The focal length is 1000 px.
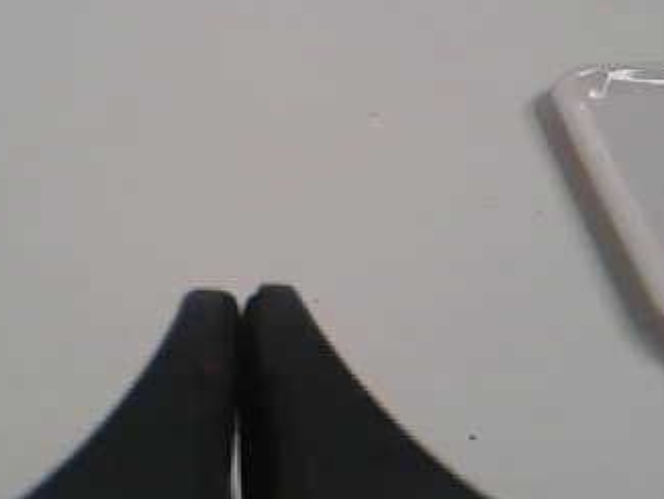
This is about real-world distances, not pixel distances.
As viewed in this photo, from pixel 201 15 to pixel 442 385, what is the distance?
0.300 m

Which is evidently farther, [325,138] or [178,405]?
[325,138]

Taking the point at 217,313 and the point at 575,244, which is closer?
the point at 217,313

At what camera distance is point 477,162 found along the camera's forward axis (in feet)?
1.540

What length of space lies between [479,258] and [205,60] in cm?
20.4

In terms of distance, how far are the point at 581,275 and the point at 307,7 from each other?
0.255m

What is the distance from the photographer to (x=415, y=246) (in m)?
0.423

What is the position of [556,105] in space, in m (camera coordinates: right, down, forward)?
(0.111, -0.072, 0.508)

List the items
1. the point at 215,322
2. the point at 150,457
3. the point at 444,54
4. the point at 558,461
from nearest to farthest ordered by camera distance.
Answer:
the point at 150,457 → the point at 215,322 → the point at 558,461 → the point at 444,54

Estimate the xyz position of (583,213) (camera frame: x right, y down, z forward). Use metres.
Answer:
(0.107, -0.016, 0.445)

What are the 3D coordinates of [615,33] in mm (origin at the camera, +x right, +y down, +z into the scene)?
(155, -119, 563)

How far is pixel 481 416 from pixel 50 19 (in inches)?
14.10

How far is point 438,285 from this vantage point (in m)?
0.407

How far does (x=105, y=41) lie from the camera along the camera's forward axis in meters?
0.553

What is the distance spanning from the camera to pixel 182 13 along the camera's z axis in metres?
0.578

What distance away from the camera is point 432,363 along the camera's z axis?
0.376 metres

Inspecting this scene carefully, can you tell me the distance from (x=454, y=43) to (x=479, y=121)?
7.8 cm

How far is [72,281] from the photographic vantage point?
0.403 metres

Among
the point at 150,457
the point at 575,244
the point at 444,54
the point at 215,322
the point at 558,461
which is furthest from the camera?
the point at 444,54

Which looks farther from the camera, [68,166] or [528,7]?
[528,7]

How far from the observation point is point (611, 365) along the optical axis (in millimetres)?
379

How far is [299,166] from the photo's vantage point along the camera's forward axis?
46.5 cm

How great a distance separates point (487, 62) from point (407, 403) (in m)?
0.240
